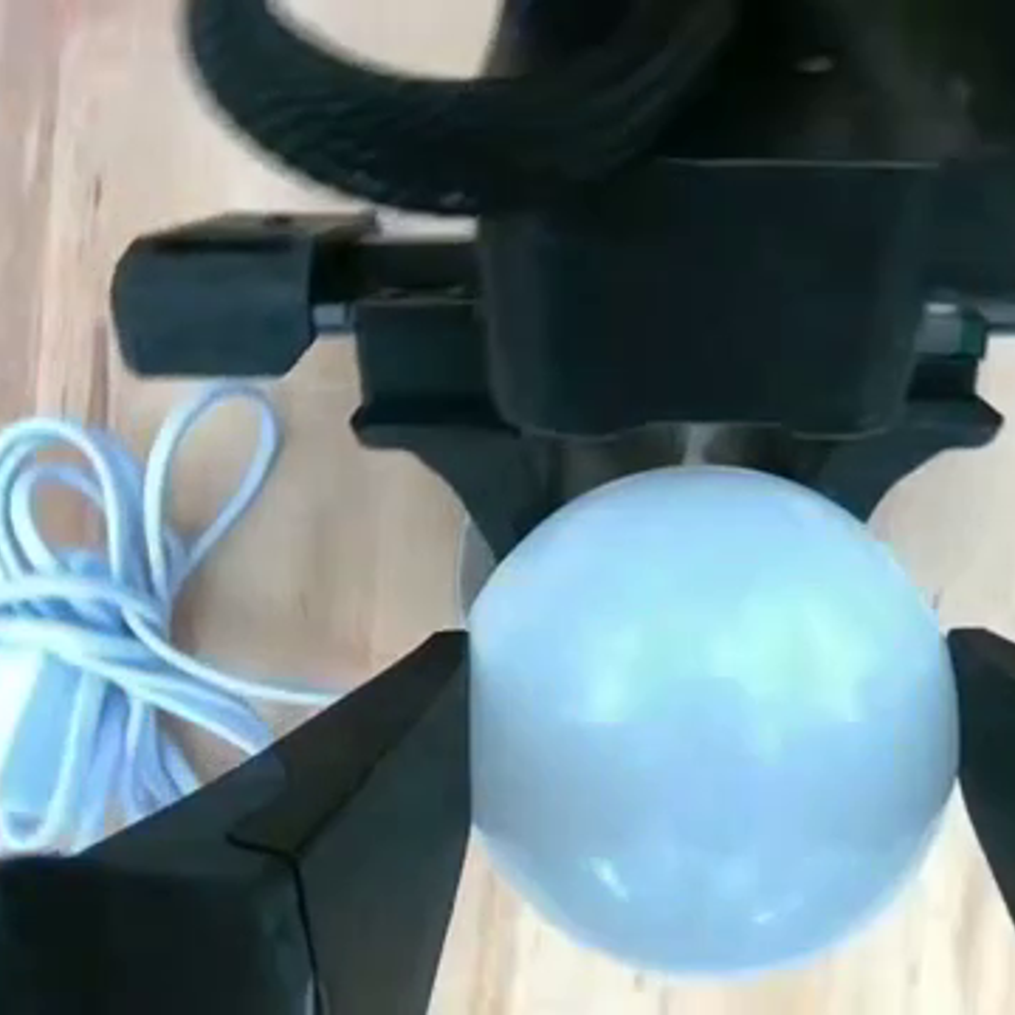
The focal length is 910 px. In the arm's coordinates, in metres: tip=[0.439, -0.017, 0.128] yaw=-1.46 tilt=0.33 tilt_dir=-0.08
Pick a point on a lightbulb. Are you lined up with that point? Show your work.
Lightbulb: pixel (714, 689)
Going straight down, the gripper lands at: (718, 668)
Offset right in the image: about -0.003 m
Offset up in the image: about 0.000 m
Image right, in the arm's axes = (cos(yaw), sin(yaw)) = (cos(-1.46), sin(-1.46)) = (0.111, -0.994)
Image up, in the arm's axes = (-sin(yaw), cos(yaw)) = (0.994, 0.111)
Move = offset right * image right + offset up * image up = -0.003 * (0.111, -0.994) + 0.000 * (0.994, 0.111) = (0.000, 0.003) m
New position = tip + move = (0.439, -0.017) + (0.000, 0.003) = (0.439, -0.014) m
Length of the move = sqrt(0.000^2 + 0.003^2) = 0.003 m
Lined up (within 0.02 m)? 0.003 < 0.02, so yes
